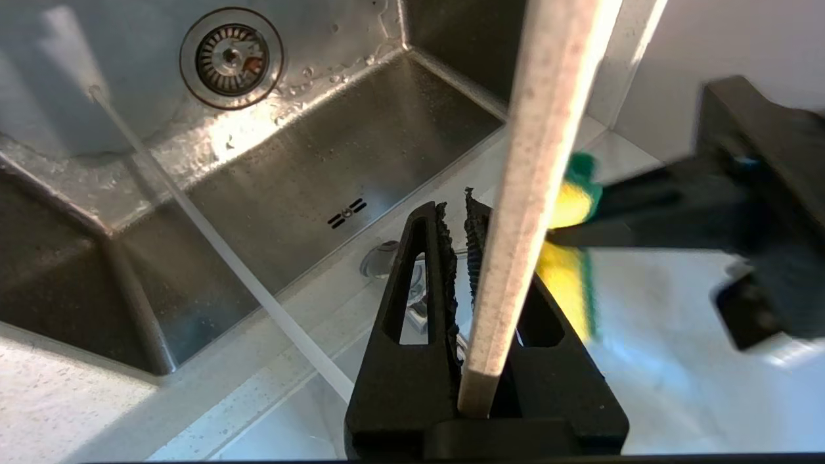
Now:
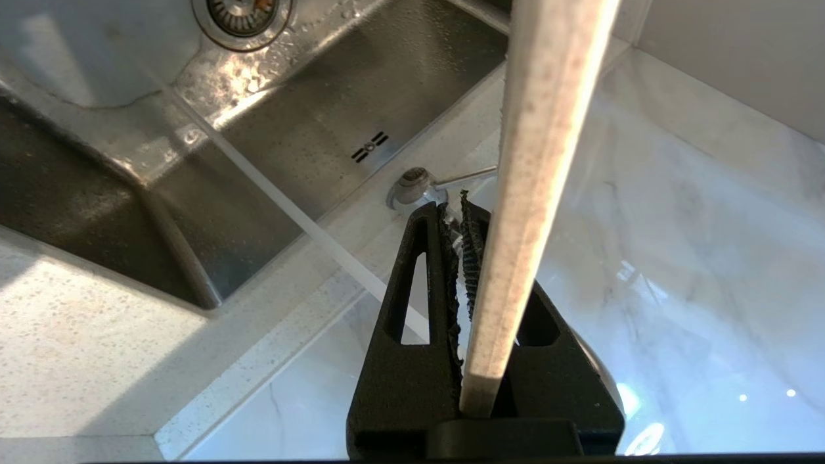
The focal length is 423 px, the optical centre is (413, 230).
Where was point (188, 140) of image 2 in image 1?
[159, 193]
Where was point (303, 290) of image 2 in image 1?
[266, 355]
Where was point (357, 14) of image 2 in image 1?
[346, 79]
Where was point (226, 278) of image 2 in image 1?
[185, 342]
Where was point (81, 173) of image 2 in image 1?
[40, 224]
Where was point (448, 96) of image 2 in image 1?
[429, 167]
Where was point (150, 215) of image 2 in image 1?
[111, 267]
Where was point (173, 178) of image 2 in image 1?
[141, 229]
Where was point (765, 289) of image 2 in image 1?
[731, 382]
